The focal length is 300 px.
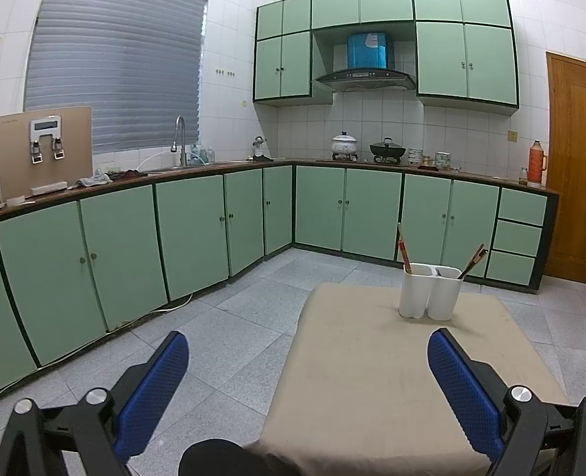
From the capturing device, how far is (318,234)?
8.509ft

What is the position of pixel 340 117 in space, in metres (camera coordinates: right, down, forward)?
(0.454, -1.175, 2.752)

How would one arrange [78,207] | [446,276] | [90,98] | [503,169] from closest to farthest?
[446,276] → [78,207] → [90,98] → [503,169]

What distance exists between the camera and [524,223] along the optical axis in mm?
1656

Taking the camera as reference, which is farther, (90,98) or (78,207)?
(90,98)

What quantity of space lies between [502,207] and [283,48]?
90.19 inches

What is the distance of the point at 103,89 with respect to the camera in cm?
149.9

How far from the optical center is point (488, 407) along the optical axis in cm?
6.6

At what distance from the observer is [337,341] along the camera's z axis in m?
0.619

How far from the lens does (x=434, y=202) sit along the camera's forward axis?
1997 millimetres

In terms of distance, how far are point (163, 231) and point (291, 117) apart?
2056 mm

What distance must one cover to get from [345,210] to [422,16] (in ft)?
5.729

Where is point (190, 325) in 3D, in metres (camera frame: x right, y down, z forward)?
(-0.558, 0.469, 1.523)

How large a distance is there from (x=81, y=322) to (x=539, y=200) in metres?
2.826

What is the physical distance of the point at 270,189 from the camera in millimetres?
2318

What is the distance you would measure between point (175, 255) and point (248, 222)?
0.646m

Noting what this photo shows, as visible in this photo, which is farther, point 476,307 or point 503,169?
point 503,169

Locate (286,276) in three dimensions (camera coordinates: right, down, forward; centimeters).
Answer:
(-4.7, 27.7, 217.6)

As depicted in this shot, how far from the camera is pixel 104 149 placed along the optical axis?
162.2 cm

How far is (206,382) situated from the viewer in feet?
3.672

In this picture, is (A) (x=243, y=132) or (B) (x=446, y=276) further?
(A) (x=243, y=132)

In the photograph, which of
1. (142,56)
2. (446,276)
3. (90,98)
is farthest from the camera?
(142,56)

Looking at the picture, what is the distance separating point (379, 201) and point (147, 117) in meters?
1.837
